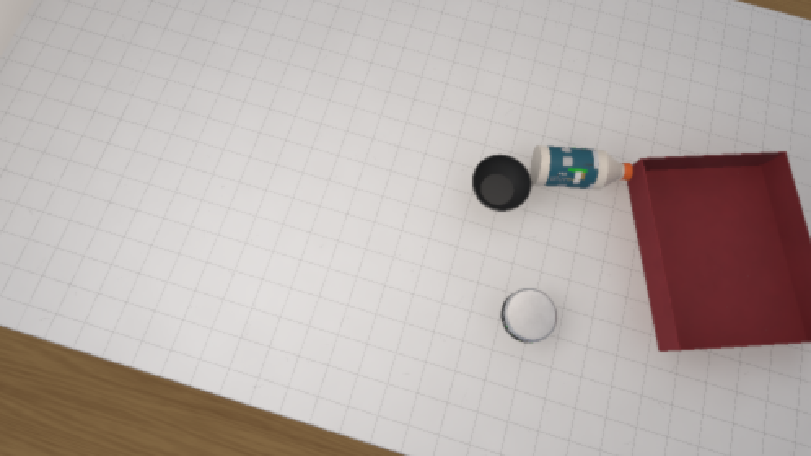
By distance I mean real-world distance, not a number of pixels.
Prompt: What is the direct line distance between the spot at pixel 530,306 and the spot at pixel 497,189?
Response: about 210mm

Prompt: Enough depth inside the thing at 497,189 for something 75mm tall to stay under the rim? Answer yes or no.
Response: no

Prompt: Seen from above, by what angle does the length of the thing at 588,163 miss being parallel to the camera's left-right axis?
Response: about 4°

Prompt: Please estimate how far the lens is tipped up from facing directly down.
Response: about 15°

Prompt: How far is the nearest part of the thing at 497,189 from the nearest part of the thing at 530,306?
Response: about 129mm

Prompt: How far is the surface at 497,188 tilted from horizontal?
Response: about 0°

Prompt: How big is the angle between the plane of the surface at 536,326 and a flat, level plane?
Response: about 0°

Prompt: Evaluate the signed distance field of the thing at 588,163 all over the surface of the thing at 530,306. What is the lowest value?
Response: about 177mm

